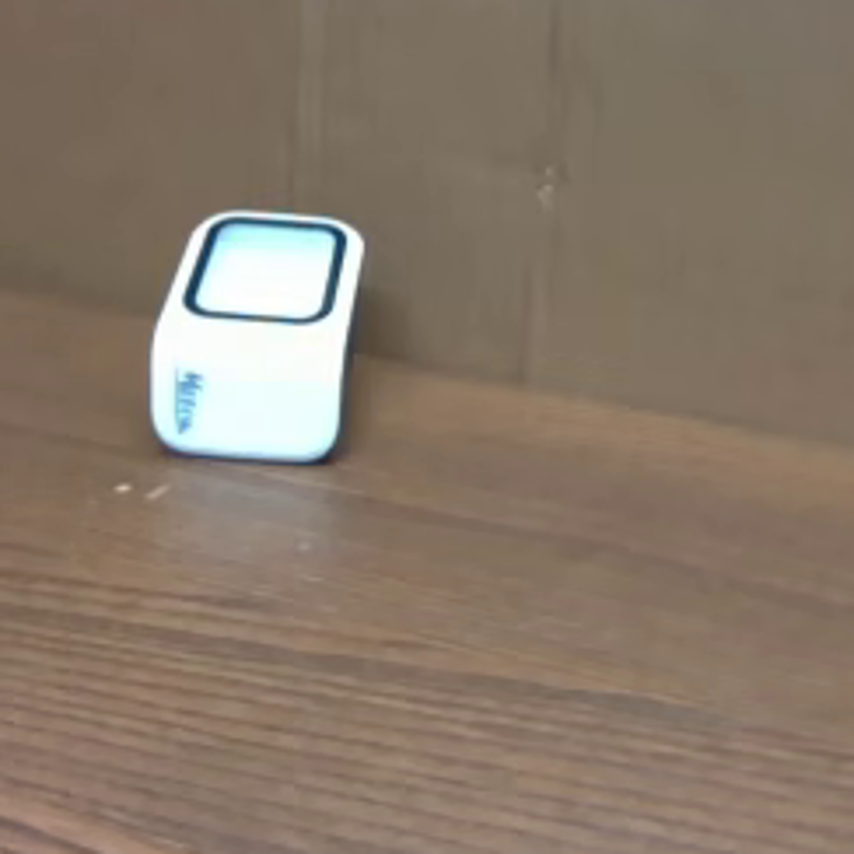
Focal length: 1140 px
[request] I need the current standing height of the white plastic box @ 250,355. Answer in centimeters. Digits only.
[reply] 8.8
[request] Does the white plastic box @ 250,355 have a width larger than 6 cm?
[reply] yes
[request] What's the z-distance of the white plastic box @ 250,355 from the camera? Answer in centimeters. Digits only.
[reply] 52.1
